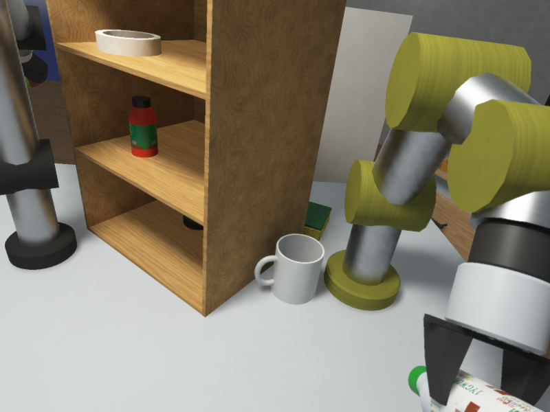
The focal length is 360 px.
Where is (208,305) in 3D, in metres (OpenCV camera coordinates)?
(-0.107, 0.161, 0.583)

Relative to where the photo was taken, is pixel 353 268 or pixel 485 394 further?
pixel 353 268

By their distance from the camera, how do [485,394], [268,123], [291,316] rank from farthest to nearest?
[291,316] → [268,123] → [485,394]

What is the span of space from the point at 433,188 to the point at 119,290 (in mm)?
538

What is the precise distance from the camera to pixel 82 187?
69.9 cm

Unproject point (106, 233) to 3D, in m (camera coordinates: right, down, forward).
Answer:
(-0.340, 0.056, 0.734)

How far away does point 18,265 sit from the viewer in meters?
0.627

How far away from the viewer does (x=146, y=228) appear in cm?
76.5

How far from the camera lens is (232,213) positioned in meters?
0.535

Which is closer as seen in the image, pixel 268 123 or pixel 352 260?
pixel 268 123

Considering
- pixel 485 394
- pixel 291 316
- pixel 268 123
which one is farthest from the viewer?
pixel 291 316

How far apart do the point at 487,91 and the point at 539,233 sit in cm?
14.5

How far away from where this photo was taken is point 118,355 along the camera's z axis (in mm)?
513

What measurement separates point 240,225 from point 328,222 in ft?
1.185

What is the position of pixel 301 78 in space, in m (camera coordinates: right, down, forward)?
(0.040, -0.191, 0.543)

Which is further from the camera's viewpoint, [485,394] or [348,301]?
[348,301]

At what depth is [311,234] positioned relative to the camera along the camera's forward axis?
801 mm

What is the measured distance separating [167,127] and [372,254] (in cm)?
51.1

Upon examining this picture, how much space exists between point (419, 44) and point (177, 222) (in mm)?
592

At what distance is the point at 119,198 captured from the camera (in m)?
0.779

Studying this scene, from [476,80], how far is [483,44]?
0.050 meters

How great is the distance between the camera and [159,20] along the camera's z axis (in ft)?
2.270

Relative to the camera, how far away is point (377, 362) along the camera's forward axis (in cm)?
55.2
